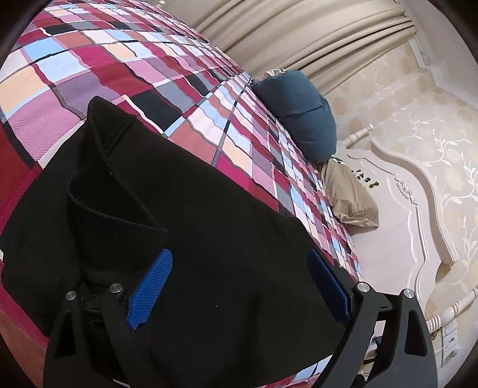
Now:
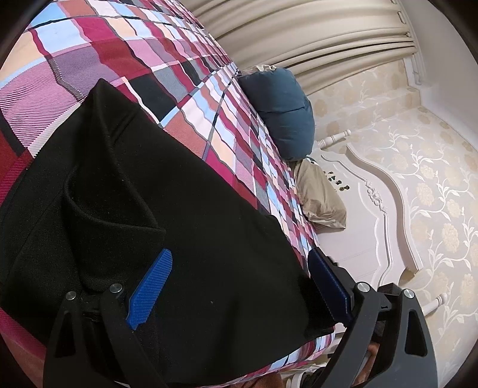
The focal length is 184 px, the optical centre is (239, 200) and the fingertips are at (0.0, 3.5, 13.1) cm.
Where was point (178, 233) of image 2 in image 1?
[181, 236]
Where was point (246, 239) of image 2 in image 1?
[261, 242]
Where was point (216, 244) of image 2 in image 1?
[225, 247]
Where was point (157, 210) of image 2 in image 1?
[158, 214]
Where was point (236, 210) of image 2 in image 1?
[249, 212]
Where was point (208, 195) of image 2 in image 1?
[215, 198]
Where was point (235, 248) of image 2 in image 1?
[248, 251]
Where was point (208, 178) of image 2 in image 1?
[214, 180]
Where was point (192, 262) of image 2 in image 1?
[196, 265]
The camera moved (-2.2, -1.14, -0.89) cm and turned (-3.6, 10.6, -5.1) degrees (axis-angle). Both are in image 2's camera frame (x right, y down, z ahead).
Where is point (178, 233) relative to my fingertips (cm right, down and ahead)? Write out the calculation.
Same point in image 1: (181, 236)
Lens distortion: small
Without the rotation = (181, 236) rotated by (3.6, -10.6, 5.1) degrees = (139, 219)
Shift in x = 139 - 178 = -39 px
Pixels from centre = 139 - 239 = -100 px
Depth = (focal length · move right - pixels from centre · move ahead) / shift = (184 · (-2.2) - (-100) · (-0.89)) / (-39) = (-404.8 - 89) / (-39) = -493.8 / (-39) = 12.7 cm
Right of the camera ≈ -4.4 cm
Down from the camera ≈ 2.4 cm
From the fingertips = (right, down, depth) - fingertips = (-4.4, 2.4, 12.7) - (0.0, 3.5, 13.1) = (-4.4, -1.1, -0.4) cm
Between the fingers? maybe
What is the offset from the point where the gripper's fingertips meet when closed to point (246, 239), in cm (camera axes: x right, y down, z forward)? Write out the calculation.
Same point in image 1: (261, 242)
Lens distortion: small
Without the rotation = (261, 242) rotated by (3.6, -10.6, 5.1) degrees = (224, 230)
Shift in x = 224 - 246 = -22 px
Pixels from centre = 224 - 239 = -15 px
Depth = (focal length · move right - pixels from centre · move ahead) / shift = (184 · (-2.2) - (-15) · (-0.89)) / (-22) = (-404.8 - 13.35) / (-22) = -418.15 / (-22) = 19.0 cm
Right of the camera ≈ 0.7 cm
Down from the camera ≈ 4.2 cm
From the fingertips = (right, down, depth) - fingertips = (0.7, 4.2, 19.0) - (0.0, 3.5, 13.1) = (0.7, 0.7, 5.9) cm
Between the fingers? no
